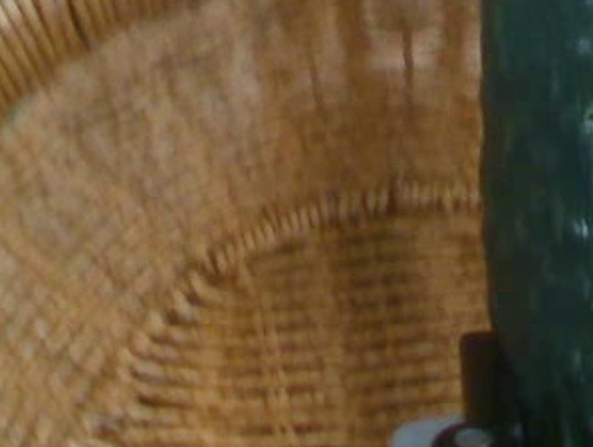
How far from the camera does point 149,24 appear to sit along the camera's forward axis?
0.862 feet

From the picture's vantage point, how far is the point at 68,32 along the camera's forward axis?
0.257 metres

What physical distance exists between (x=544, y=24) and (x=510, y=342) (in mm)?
42

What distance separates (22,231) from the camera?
26.9cm

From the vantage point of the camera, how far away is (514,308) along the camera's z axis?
0.505 ft

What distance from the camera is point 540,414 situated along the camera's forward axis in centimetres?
15.2

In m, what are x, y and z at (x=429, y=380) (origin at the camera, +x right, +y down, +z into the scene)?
(0.031, 0.036, 0.277)

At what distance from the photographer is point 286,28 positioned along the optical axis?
0.882 feet

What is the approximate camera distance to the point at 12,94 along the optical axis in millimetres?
258

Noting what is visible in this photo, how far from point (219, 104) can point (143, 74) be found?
0.019 meters

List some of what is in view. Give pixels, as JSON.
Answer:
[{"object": "woven basket wall", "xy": [149, 316]}]

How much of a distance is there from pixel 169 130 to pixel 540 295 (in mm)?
142

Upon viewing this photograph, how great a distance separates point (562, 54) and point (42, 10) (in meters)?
0.138

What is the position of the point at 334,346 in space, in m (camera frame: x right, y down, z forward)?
(0.009, 0.029, 0.282)

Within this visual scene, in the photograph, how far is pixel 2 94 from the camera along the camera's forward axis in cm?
25.7
